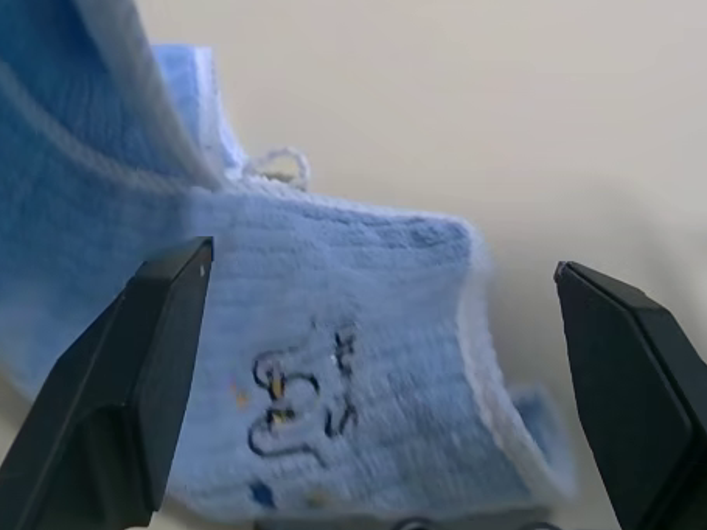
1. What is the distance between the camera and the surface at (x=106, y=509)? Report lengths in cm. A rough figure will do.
9 centimeters or so.
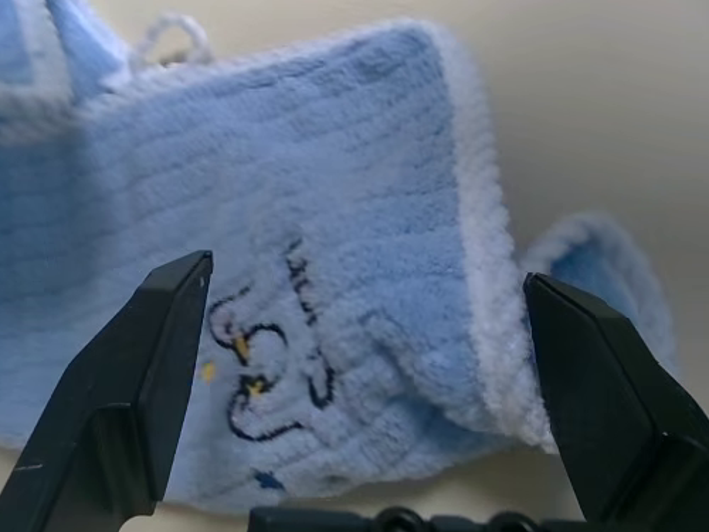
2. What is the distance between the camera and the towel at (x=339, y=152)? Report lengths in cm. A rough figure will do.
16 centimeters or so.
